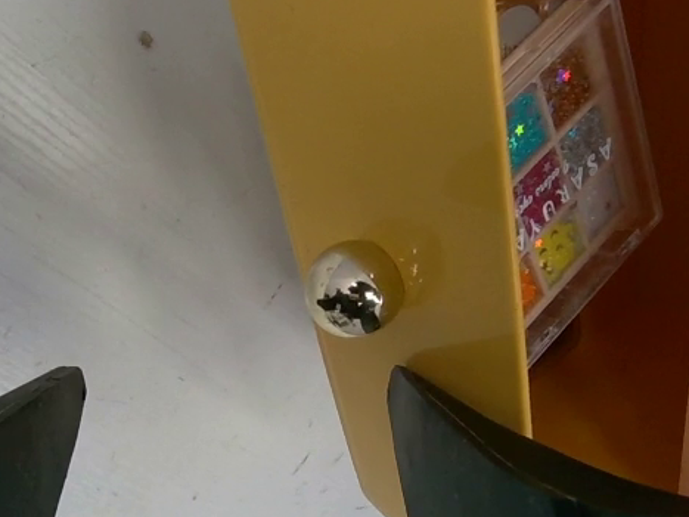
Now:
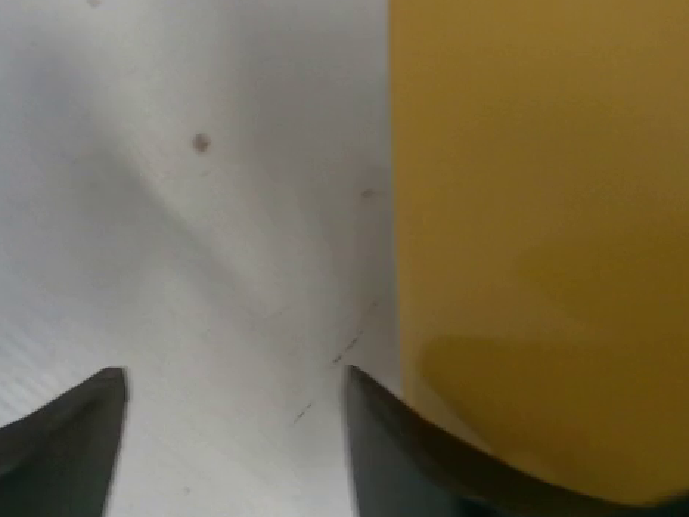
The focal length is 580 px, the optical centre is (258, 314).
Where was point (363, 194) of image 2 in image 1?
hidden
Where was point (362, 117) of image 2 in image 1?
hidden
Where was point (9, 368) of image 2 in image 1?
[1, 271]
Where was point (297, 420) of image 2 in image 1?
[271, 301]
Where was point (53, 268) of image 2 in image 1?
[28, 170]
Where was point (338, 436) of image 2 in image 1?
[310, 314]
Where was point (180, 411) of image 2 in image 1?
[164, 301]
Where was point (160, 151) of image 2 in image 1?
[110, 50]
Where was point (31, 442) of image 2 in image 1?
on the gripper
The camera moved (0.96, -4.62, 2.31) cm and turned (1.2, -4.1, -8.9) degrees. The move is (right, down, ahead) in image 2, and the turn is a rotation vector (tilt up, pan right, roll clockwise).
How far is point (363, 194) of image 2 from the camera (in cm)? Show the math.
In image 1: hidden, so can't triangulate
Depth by eye ~ 23.8 cm
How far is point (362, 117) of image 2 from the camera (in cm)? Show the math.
In image 1: hidden, so can't triangulate
Depth by eye ~ 22.6 cm
